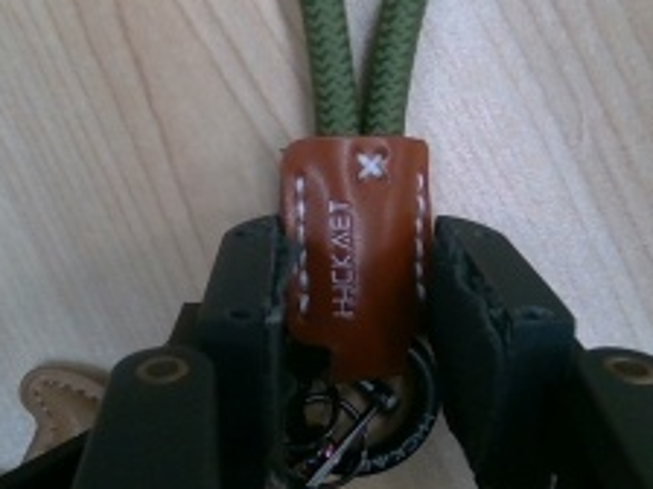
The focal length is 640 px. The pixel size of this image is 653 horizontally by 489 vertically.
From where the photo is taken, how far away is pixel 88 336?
10.9 cm

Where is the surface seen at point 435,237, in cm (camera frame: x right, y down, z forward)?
(1.6, -0.1, 9.1)

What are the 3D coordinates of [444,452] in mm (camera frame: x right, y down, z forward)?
(21, 37, 114)

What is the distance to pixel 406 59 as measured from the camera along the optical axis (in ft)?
0.289

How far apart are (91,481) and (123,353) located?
5.9 cm

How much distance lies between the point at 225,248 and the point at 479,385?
0.119 feet

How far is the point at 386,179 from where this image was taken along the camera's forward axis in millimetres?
86

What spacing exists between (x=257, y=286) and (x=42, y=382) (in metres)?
0.055

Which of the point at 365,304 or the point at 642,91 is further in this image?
the point at 642,91

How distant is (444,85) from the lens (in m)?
0.109

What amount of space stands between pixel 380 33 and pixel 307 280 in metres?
0.036

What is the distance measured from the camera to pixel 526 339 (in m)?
0.070

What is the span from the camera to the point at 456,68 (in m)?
0.109

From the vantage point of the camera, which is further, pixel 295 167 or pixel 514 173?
pixel 514 173

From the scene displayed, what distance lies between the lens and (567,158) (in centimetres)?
11.1

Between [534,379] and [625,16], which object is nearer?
[534,379]

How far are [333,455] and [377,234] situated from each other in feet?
0.103

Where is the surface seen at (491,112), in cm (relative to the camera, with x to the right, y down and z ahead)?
(2.8, -2.3, 11.0)

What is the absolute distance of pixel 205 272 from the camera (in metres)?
0.110

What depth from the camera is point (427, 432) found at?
3.62 inches

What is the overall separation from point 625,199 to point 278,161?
61mm
